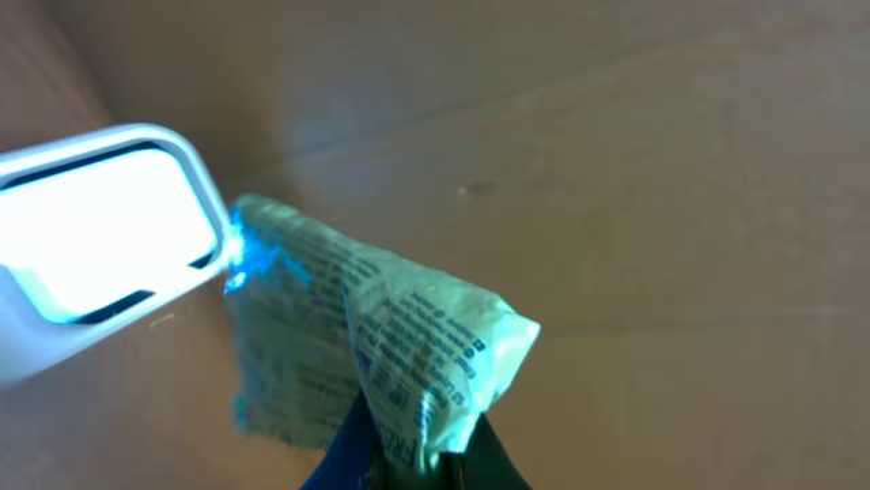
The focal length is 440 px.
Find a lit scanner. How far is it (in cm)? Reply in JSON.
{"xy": [94, 223], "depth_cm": 20.1}
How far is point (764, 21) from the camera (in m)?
0.169
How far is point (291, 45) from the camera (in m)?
0.236
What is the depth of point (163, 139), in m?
0.225
